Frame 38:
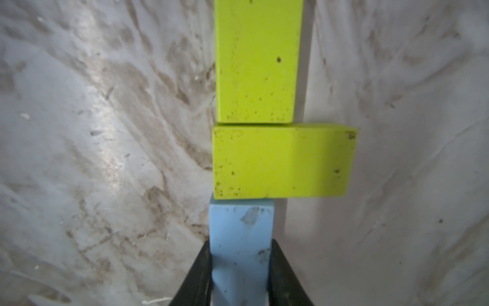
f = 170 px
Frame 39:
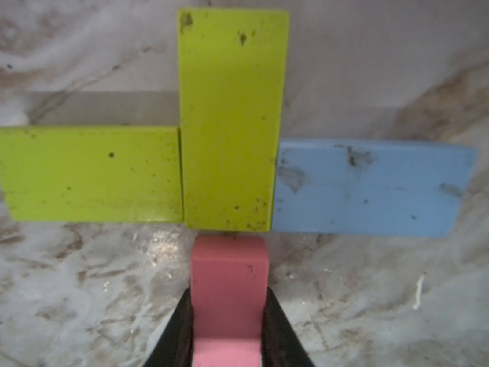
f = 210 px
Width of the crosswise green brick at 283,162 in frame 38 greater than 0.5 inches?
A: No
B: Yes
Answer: B
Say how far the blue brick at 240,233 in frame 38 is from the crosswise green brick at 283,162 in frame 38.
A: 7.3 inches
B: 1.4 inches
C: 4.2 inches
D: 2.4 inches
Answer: B
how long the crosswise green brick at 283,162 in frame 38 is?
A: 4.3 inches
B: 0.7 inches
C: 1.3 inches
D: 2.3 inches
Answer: D
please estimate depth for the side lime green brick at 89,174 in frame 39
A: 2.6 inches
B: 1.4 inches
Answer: A
